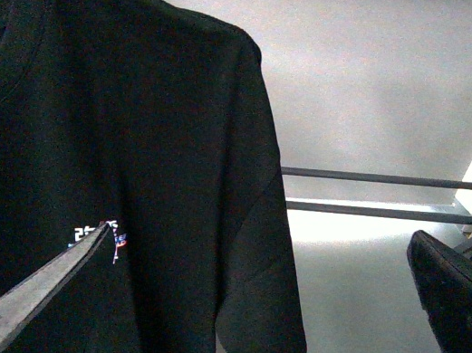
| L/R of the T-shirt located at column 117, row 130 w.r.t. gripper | Left |
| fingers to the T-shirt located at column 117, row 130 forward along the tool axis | 15.6cm |
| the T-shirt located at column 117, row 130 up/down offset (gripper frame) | Down 3.6cm |
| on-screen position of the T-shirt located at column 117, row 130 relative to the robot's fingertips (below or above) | Above |
